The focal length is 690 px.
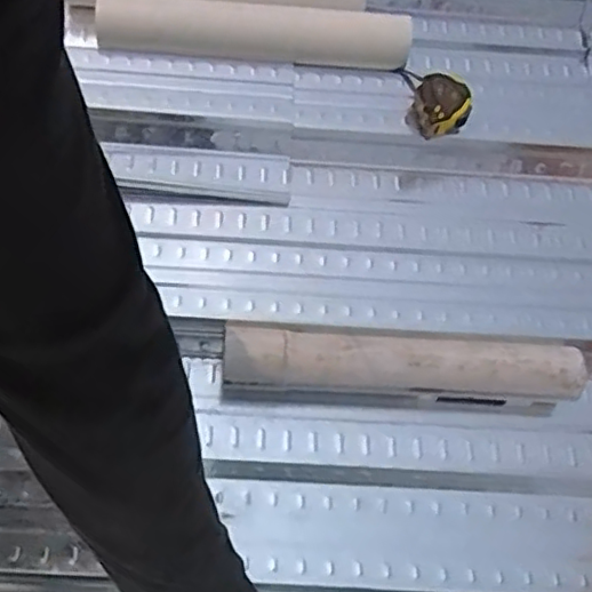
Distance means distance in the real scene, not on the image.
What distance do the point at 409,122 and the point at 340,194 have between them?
164mm

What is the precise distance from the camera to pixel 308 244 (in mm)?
1026

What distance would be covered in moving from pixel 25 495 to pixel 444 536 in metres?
0.506

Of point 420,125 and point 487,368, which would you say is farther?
point 420,125

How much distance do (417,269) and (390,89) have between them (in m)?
0.338

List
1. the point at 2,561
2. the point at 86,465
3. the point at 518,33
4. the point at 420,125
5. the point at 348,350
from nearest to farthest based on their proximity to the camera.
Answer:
the point at 86,465, the point at 2,561, the point at 348,350, the point at 420,125, the point at 518,33

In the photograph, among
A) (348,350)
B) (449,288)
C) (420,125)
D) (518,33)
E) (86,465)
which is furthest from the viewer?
(518,33)

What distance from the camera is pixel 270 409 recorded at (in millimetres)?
947

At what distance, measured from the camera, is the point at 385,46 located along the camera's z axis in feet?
3.842

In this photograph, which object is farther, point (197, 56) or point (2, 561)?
point (197, 56)

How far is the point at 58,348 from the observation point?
0.287 meters

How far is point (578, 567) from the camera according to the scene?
33.55 inches

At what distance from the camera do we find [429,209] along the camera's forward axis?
112.0cm

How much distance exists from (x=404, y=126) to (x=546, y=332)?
1.290ft

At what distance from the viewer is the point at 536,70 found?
1.294m

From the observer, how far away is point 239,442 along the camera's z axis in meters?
0.901

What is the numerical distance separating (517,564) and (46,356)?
72.8 centimetres

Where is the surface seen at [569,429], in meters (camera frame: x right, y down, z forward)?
(0.371, 0.183, 0.983)

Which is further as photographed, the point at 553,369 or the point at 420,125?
the point at 420,125

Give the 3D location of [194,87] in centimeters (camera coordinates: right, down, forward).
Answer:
(-16.4, -33.4, 110.0)

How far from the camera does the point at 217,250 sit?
0.971 metres

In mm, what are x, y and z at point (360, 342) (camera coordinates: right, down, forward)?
(83, 62, 918)

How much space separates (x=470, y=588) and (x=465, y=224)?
54.2cm
